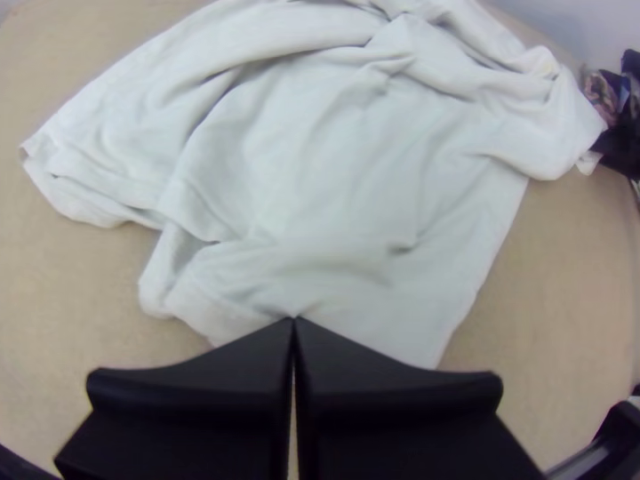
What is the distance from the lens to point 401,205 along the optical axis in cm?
19.1

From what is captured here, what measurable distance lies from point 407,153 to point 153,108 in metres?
0.176

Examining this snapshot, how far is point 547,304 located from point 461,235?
0.398 ft

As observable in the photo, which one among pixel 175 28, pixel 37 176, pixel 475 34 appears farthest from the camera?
pixel 475 34

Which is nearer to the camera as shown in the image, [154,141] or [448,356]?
[154,141]

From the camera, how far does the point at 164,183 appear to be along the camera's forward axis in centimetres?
15.6

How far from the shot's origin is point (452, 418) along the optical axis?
4.1 centimetres

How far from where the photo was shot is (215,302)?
5.64 inches

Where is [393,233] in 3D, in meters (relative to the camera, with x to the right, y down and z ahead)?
(0.045, -0.004, 0.184)

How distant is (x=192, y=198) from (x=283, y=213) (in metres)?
0.051

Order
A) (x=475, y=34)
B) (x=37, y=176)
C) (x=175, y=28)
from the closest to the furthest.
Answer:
(x=37, y=176) < (x=175, y=28) < (x=475, y=34)

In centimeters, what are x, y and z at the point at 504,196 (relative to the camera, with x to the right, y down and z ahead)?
(15.2, -3.6, 21.7)

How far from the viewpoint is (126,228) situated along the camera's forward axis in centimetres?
15.7

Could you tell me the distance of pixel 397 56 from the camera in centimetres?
21.0

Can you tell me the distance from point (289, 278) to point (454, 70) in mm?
233

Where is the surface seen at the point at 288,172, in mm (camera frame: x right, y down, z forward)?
(-18, -40, 179)

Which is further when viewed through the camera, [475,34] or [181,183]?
[475,34]

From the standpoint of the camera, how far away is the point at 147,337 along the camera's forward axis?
14.6cm

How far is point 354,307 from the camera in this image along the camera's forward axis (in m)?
0.170

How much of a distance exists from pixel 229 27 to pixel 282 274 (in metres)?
0.210

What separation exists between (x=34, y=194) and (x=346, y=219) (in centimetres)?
22.0

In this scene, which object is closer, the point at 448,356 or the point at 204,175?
the point at 204,175

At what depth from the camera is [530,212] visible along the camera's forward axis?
0.231 m
